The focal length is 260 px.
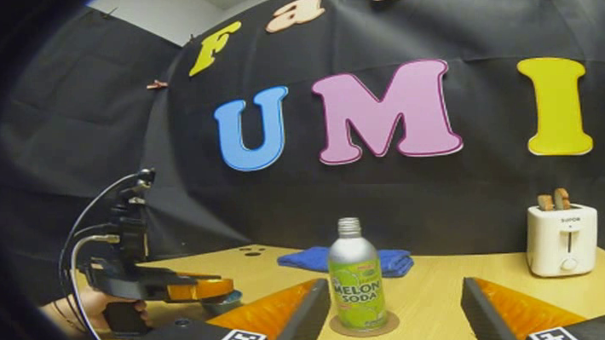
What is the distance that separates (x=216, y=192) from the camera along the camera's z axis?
0.89 m

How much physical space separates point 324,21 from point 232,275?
2.835 feet

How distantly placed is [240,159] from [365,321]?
27.72 inches

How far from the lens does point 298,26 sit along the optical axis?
0.74 m

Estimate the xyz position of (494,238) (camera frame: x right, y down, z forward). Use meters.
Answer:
(0.451, 0.183, 0.471)

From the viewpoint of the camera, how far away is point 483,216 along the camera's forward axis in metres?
0.49

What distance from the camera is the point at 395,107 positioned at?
585 mm

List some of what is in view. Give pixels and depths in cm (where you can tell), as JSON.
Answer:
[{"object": "teacup", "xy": [222, 303]}, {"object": "coaster", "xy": [386, 329], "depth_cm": 26.6}]

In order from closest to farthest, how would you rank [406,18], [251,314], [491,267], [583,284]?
1. [251,314]
2. [583,284]
3. [491,267]
4. [406,18]

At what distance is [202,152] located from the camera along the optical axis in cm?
86.8

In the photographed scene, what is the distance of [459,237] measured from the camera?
1.713 feet

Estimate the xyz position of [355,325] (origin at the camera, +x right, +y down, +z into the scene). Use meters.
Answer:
(0.052, 0.225, 0.272)

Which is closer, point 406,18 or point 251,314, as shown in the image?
point 251,314

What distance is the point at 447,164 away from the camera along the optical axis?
529mm

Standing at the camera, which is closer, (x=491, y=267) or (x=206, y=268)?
(x=491, y=267)

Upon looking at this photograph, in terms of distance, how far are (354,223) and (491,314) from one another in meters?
0.24

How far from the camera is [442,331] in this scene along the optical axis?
22.6cm

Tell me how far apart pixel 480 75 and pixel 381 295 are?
1.876ft
